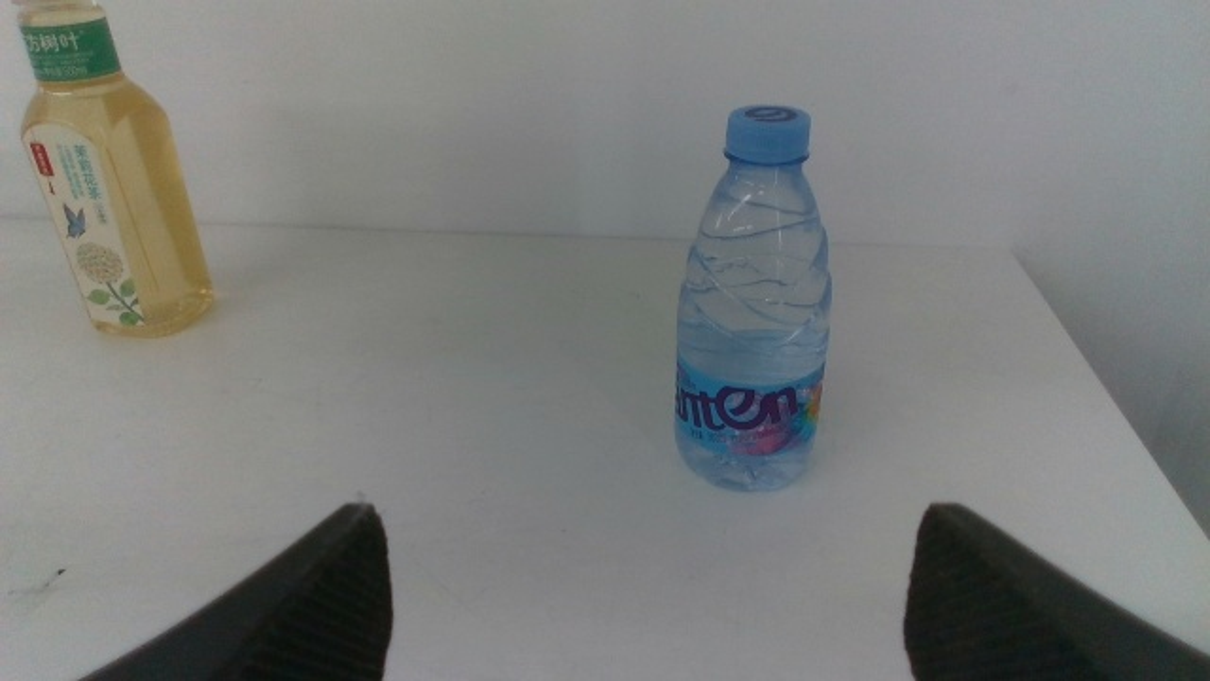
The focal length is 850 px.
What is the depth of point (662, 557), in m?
0.35
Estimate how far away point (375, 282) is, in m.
0.58
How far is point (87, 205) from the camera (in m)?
0.46
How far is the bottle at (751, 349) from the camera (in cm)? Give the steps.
Real size: about 16.4 cm
Opposite edges: (744, 489), (764, 106)
Apparent size = sqrt((764 - 744)^2 + (489 - 106)^2) = 384 px
Distance from the camera = focal length * real size / apparent size = 850 * 16.4 / 384 = 36.3 cm
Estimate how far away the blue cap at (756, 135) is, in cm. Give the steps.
Real size: about 3.0 cm
Opposite edges: (726, 135), (808, 135)
Apparent size = 808 - 726 = 82 px
Distance from the camera = focal length * real size / apparent size = 850 * 3.0 / 82 = 31.1 cm
